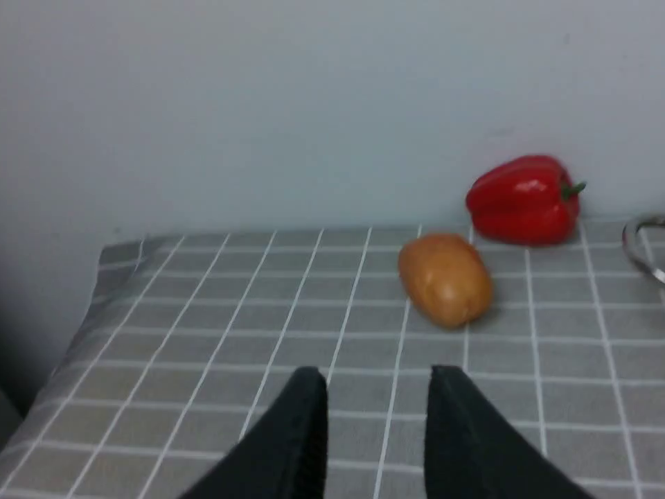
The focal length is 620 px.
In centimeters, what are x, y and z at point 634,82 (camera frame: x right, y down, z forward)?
(22.5, -12.4, 46.0)

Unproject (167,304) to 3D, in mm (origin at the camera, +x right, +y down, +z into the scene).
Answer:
(-130, 44, 502)

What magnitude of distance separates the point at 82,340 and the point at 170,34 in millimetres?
241

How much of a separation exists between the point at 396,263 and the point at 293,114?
14.6 centimetres

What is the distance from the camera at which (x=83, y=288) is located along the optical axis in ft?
2.130

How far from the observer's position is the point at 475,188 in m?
0.502

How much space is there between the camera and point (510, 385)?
15.05 inches

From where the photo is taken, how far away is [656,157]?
49.2cm

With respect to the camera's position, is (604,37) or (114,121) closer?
(604,37)

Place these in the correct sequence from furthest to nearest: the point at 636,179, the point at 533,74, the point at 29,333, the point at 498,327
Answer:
the point at 29,333 > the point at 636,179 > the point at 533,74 > the point at 498,327

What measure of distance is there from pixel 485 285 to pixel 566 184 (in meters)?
0.124

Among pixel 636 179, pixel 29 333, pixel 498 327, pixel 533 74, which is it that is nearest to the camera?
pixel 498 327

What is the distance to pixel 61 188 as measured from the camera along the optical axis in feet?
1.885

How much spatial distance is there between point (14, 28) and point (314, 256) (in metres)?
0.286

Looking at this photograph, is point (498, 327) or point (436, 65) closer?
point (498, 327)

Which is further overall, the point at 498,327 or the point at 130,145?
the point at 130,145

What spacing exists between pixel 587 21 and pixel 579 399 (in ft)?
0.865

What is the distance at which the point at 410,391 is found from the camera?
1.281ft

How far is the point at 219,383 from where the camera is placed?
1.383 ft

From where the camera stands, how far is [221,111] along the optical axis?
1.677ft

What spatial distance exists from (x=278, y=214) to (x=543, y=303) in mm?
247

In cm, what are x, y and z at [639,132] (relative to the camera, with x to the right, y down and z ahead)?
(24.0, -9.2, 48.1)

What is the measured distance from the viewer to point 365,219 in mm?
561
